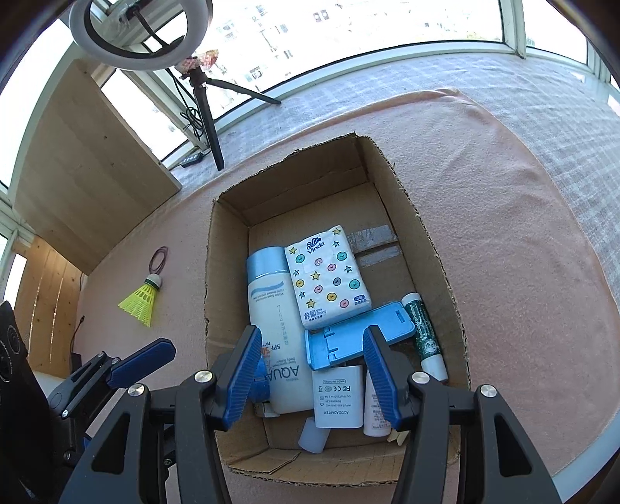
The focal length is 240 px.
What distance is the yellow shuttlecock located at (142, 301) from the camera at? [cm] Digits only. 27.2
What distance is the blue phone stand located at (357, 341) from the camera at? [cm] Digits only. 15.6
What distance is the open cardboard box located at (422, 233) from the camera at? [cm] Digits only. 13.4
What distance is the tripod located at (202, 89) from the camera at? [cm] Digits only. 27.3
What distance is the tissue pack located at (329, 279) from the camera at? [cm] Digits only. 17.5
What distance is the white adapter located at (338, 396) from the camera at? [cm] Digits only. 14.4
